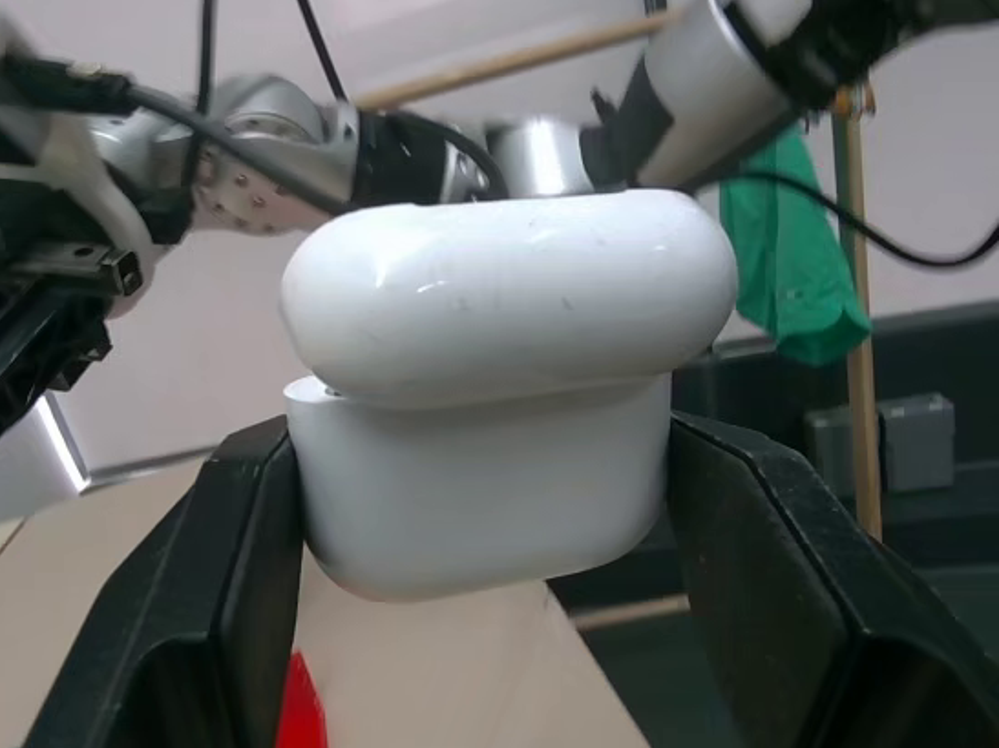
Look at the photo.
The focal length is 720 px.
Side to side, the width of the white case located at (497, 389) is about 4.7 cm.
